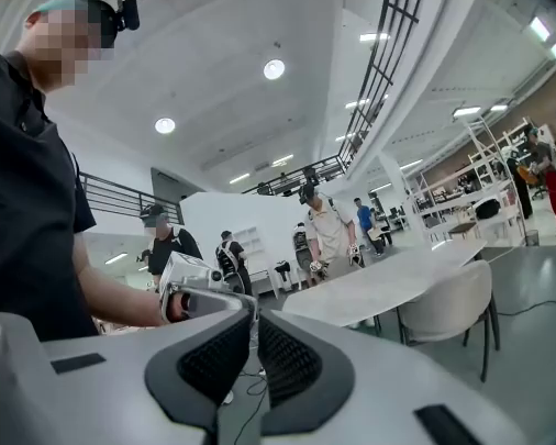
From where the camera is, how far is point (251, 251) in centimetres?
444.0

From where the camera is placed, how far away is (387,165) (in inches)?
143.31

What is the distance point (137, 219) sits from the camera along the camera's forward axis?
3.167 metres

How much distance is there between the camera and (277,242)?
14.684ft

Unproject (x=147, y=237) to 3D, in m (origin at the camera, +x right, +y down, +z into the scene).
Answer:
(-3.170, 0.358, 3.329)

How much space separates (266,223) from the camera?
4569mm

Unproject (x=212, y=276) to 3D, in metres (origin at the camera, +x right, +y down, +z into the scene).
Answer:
(-0.098, 0.082, 0.231)

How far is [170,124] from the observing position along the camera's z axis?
3550mm

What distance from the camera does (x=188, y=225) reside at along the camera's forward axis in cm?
489.2

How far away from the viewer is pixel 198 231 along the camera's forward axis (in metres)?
4.797

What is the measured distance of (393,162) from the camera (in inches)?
139.81
